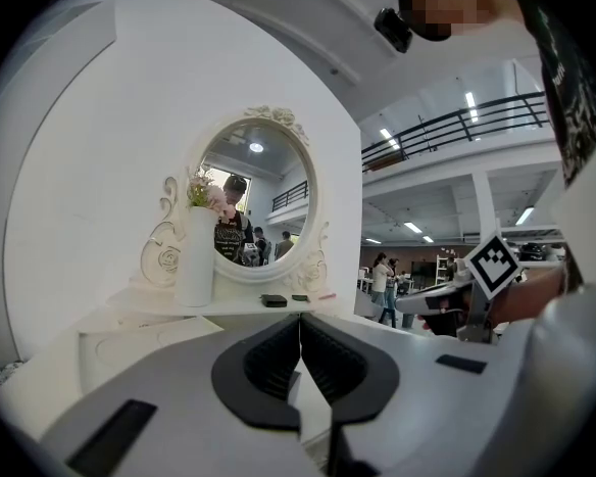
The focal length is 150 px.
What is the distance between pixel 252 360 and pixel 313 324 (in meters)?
0.044

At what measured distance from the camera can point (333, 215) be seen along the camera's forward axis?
27.74 inches

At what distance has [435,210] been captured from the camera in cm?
316.1

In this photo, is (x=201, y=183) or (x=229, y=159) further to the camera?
(x=229, y=159)

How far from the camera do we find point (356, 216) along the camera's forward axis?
859mm

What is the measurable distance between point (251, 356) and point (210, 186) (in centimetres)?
37.8

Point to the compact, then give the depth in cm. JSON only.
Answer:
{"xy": [274, 300], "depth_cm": 41.4}

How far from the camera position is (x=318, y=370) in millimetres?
79

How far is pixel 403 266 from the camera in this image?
488.6 centimetres

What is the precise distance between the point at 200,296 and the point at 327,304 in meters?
0.398

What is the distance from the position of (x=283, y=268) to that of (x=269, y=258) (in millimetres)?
59

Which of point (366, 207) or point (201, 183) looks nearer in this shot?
point (201, 183)

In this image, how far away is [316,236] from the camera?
632 mm

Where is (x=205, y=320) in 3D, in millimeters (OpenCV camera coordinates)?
(-193, 169, 270)

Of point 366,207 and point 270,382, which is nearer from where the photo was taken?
point 270,382

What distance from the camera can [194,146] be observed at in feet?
1.257

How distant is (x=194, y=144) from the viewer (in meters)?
0.384

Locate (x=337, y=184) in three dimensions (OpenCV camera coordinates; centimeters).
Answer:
(19.8, -27.5, 74.4)
